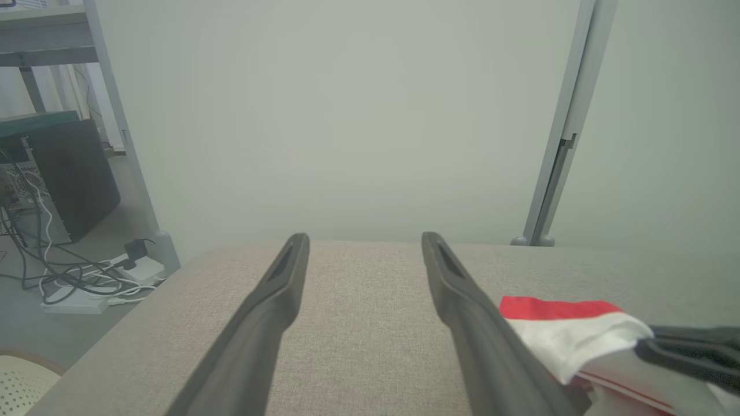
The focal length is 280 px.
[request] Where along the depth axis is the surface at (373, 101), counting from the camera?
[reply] 60.6 centimetres
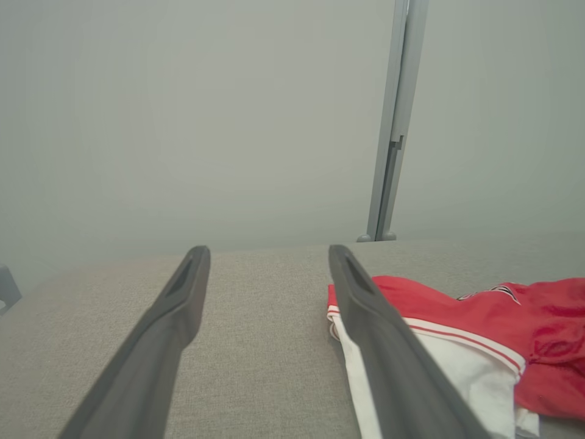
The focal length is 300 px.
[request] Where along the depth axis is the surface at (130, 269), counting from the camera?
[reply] 44.8 centimetres
